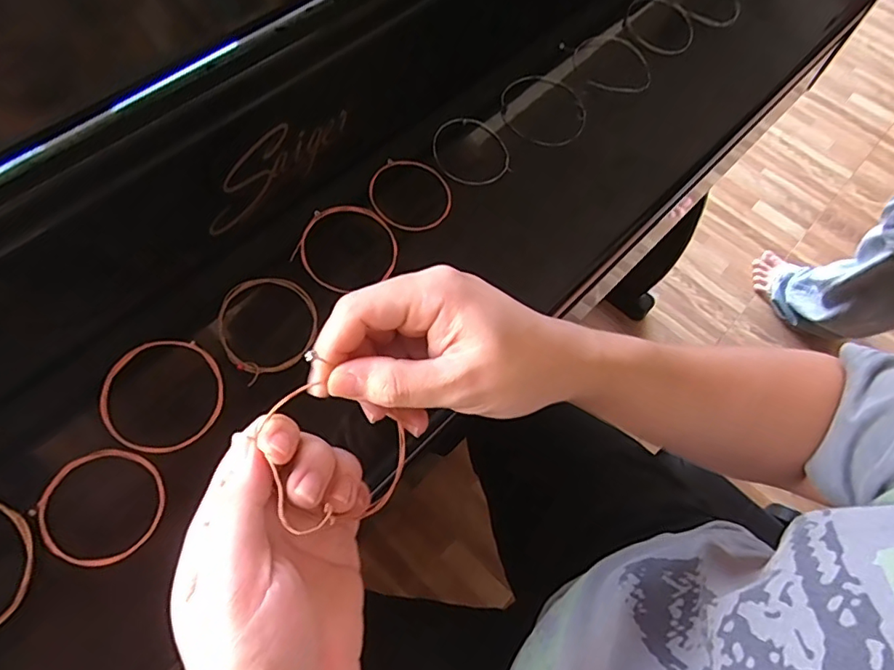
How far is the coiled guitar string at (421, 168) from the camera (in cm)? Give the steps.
Endpoints: (367, 195), (452, 195)
True span ≈ 6.5 cm
Span in pixels = 452 − 367 = 85 px
Focal length ≈ 540 px
Distance = focal length × true span ÷ span in pixels = 540 × 6.5 ÷ 85 = 41.3 cm
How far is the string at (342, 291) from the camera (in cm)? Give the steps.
Endpoints: (294, 250), (398, 250)
True span ≈ 7.5 cm
Span in pixels = 398 − 294 = 104 px
Distance = focal length × true span ÷ span in pixels = 540 × 7.5 ÷ 104 = 38.9 cm
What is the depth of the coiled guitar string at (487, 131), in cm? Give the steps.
Endpoints: (431, 151), (509, 151)
True span ≈ 6.3 cm
Span in pixels = 509 − 431 = 78 px
Distance = focal length × true span ÷ span in pixels = 540 × 6.3 ÷ 78 = 43.6 cm
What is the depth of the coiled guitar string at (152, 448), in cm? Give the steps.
Endpoints: (98, 397), (224, 397)
True span ≈ 7.8 cm
Span in pixels = 224 − 98 = 126 px
Distance = focal length × true span ÷ span in pixels = 540 × 7.8 ÷ 126 = 33.4 cm
